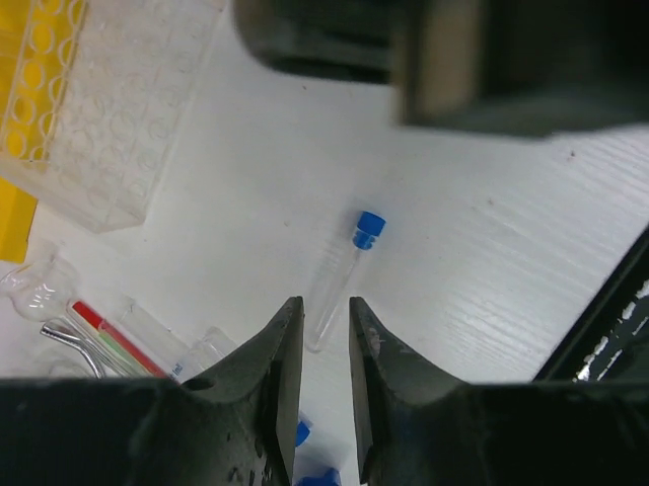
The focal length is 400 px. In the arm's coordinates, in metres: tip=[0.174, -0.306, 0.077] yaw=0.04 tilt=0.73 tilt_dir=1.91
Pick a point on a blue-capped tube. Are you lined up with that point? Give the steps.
Blue-capped tube: pixel (340, 288)
Where the gripper would land if lowered straight down: (355, 256)
Gap right in the image ≈ -0.009 m
Gap up in the image ≈ -0.019 m
Image right, in the arm's axes = (cos(yaw), sin(yaw)) = (cos(0.04), sin(0.04)) = (0.999, 0.040)
Image up, in the arm's axes = (-sin(yaw), cos(yaw)) = (-0.040, 0.999)
Move = gap right · image right + gap up · image up = -0.009 · (0.999, 0.040) + (-0.019) · (-0.040, 0.999) = (-0.008, -0.019) m
Goal = tip + move = (0.174, -0.306) + (-0.008, -0.019) = (0.166, -0.325) m
Distance to move = √((-0.008)² + (-0.019)²) = 0.021 m
Lined up (within 0.02 m)? 0.021 ≥ 0.02, so no
